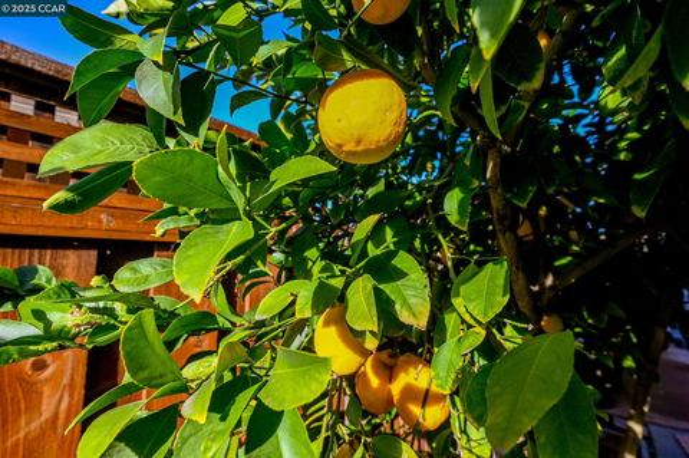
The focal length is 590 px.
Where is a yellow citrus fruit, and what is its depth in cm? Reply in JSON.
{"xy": [362, 117], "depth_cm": 46.0}
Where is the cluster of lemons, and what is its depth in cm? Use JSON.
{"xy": [382, 375], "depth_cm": 62.0}
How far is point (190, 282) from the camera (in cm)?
39.3
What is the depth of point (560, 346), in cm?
35.5
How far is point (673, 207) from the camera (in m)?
0.779
